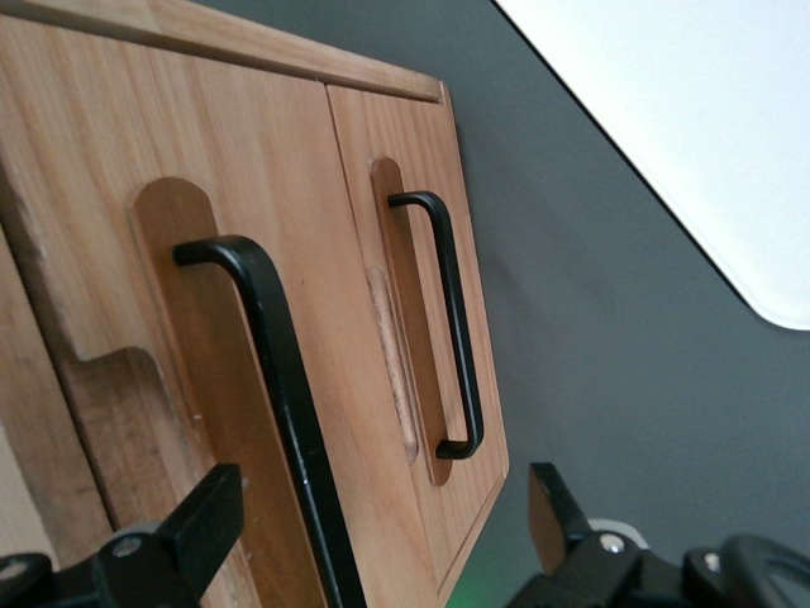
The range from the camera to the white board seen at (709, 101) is 12.0 in.
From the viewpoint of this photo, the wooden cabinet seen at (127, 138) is 5.8 in away.
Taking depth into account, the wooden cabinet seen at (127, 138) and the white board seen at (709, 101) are 12.8 in apart.
